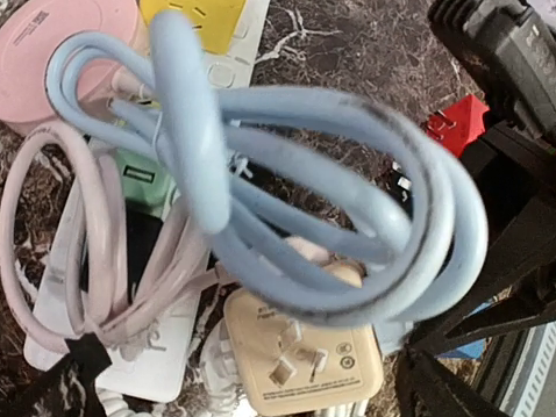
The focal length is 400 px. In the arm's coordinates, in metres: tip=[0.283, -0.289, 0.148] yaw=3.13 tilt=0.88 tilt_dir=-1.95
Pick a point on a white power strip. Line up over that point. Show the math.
White power strip: pixel (152, 376)
Where the gripper would land: (174, 353)
Offset right in the picture ≈ -0.010 m
Offset up in the picture ≈ -0.013 m
Picture right, in the arm's axes = (cos(yaw), sin(yaw)) = (cos(3.13), sin(3.13)) = (-1.000, 0.012)
Picture up, in the arm's axes = (-sin(yaw), cos(yaw)) = (-0.012, -1.000)
Move = offset right × picture right + offset up × picture up = -0.010 × (-1.000, 0.012) + (-0.013) × (-0.012, -1.000) = (0.010, 0.013) m
New position = tip + move = (0.283, -0.289) + (0.010, 0.013) = (0.293, -0.276) m
Distance to move = √(0.010² + 0.013²) = 0.016 m
Lined up before moving (within 0.02 m)? 0.016 < 0.02, so yes
